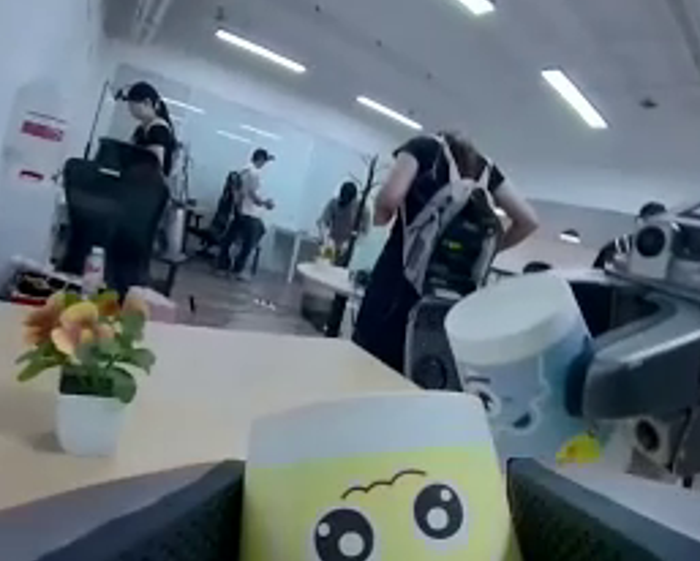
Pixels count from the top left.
Q1. Quick one: how much further out is pixel (142, 36) than pixel (110, 251)? A rough figure will do.
A1. 275 centimetres

Q2. Estimate the real-world distance between pixel (606, 281) and pixel (85, 251). A rough figure will do.
A2. 206 centimetres

Q3. Range to pixel (423, 96)? A rough figure will do.
A3. 579 centimetres

Q4. Is pixel (535, 513) out past 6 centimetres from the camera? Return a boolean.
A4. true

Q5. How far from the camera would you say pixel (85, 251) is? A rough figure will do.
A5. 175 centimetres

